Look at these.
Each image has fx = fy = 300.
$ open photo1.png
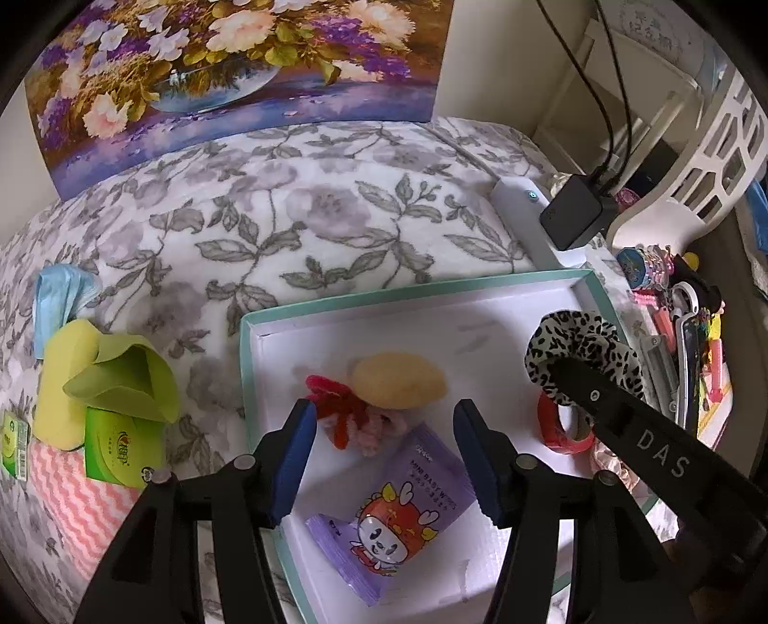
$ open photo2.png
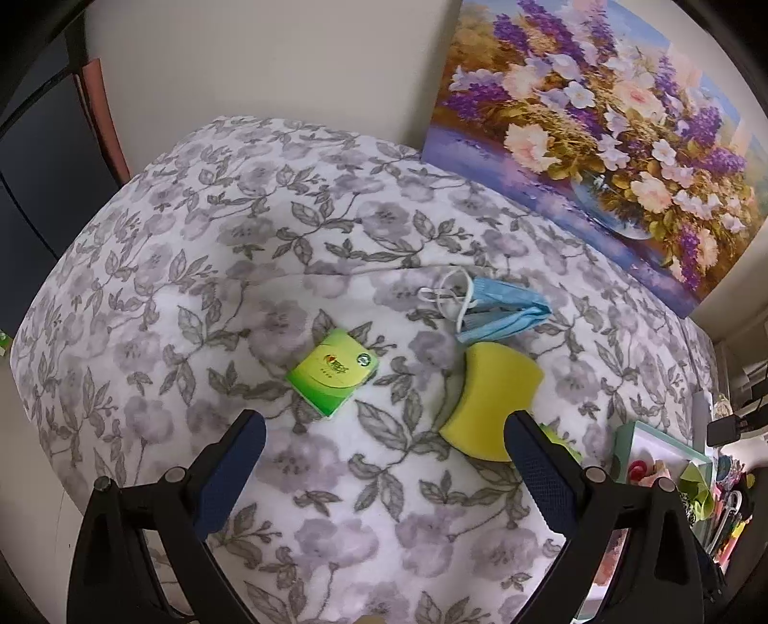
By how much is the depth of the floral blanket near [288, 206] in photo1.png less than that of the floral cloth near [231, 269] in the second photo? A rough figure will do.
57mm.

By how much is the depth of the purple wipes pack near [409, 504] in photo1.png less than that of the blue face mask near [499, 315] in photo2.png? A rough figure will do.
114mm.

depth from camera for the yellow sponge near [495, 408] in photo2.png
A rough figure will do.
213mm.

